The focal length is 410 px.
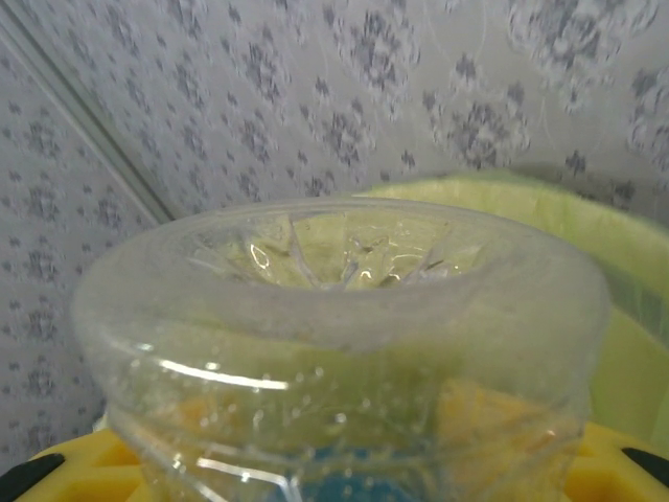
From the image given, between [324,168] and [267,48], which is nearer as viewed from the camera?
[267,48]

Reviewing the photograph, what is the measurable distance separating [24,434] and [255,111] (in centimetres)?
58.3

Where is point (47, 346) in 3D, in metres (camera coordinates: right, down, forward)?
(-0.422, 0.139, 0.591)

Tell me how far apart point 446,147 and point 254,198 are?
0.277 m

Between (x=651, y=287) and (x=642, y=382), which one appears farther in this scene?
(x=642, y=382)

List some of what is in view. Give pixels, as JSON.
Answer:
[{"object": "clear bottle", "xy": [335, 344]}]

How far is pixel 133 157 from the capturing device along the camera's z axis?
611 millimetres

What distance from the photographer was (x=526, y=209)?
8.00 inches

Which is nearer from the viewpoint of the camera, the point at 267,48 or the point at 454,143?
the point at 454,143

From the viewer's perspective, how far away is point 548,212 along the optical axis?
195mm

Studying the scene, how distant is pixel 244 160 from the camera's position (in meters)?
0.451

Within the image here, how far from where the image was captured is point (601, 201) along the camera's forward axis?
251 mm

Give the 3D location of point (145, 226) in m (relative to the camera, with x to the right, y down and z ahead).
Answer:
(-0.315, -0.042, 0.674)

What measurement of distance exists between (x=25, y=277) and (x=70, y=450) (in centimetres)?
62.5

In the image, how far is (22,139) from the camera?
1.744 ft

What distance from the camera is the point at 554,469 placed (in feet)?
0.191

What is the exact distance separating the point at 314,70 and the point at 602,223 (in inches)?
8.82

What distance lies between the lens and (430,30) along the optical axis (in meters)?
0.237
